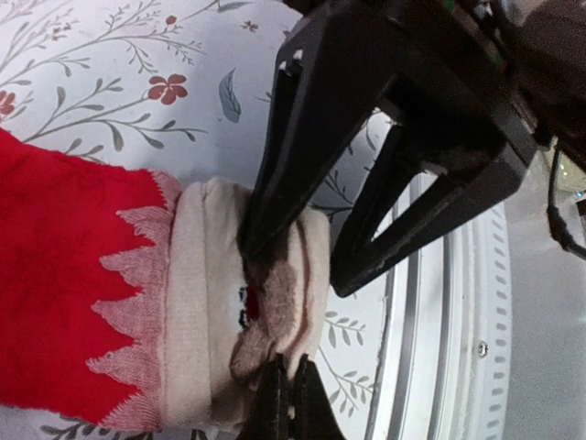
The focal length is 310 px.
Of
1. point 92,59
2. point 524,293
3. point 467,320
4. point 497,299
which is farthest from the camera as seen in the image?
point 524,293

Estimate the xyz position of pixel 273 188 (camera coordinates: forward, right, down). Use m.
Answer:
(0.083, -0.005, -0.007)

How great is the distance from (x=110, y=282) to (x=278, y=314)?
0.050 metres

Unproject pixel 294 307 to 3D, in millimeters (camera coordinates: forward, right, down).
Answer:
(91, 1, 27)

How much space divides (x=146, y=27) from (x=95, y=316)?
0.131 m

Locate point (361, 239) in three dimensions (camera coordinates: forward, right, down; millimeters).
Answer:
(120, 28, 9)

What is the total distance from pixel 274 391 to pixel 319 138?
0.215ft

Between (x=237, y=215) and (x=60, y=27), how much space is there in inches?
5.01

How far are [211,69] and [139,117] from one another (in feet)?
0.143

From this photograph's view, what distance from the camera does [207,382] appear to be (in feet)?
0.245

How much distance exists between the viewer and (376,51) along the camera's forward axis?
0.061 m

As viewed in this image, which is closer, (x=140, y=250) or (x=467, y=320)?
(x=140, y=250)

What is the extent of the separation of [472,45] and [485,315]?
0.165m

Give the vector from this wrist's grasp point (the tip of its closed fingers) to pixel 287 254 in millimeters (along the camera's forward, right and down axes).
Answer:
(2, -1, -40)

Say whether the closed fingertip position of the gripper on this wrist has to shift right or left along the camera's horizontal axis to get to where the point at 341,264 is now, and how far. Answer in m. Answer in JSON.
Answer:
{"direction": "right", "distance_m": 0.020}

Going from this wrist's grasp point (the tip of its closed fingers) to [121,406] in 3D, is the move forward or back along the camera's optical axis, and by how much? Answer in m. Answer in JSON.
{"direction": "back", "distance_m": 0.030}

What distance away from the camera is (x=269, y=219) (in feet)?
0.289

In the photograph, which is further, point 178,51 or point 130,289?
point 178,51

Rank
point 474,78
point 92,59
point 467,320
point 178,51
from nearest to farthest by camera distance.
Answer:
point 474,78
point 92,59
point 178,51
point 467,320

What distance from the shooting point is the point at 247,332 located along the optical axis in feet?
0.292

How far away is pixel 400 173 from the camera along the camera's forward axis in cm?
12.7

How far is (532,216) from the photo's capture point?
9.90 inches

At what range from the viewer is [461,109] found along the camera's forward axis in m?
0.076

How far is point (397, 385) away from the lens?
0.122 m

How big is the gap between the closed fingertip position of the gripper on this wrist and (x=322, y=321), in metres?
0.021

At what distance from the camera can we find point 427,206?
94mm
